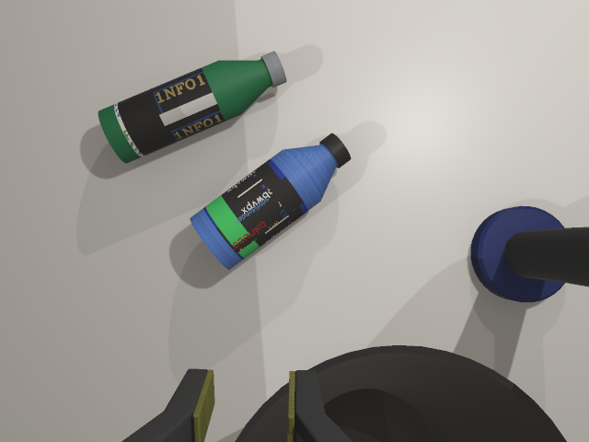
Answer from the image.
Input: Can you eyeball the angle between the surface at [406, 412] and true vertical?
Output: 90°
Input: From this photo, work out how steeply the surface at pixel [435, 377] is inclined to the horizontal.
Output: 65°
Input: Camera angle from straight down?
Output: 4°
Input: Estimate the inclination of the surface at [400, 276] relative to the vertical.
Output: 90°
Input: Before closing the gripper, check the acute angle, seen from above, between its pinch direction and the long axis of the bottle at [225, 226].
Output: 38°
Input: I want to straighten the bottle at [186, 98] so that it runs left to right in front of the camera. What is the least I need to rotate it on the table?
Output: 24°
